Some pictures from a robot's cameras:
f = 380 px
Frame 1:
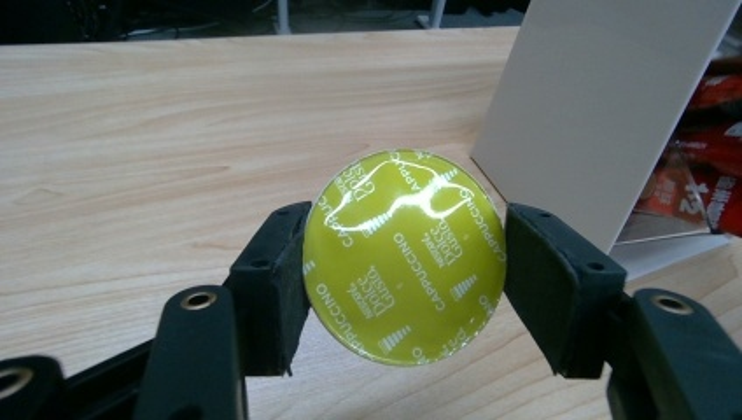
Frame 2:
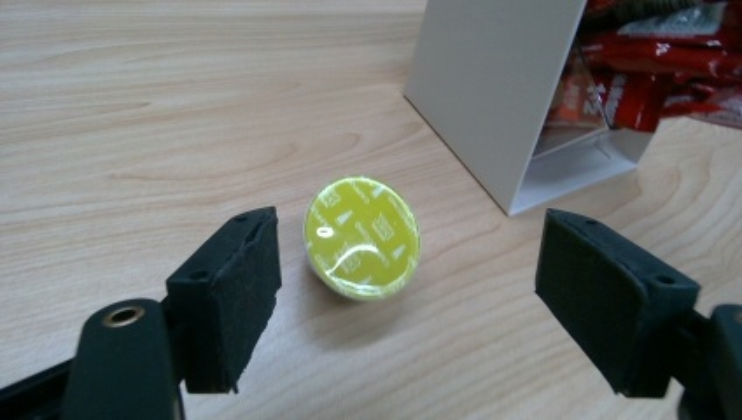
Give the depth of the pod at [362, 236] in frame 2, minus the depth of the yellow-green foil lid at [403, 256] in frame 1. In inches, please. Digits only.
2.8
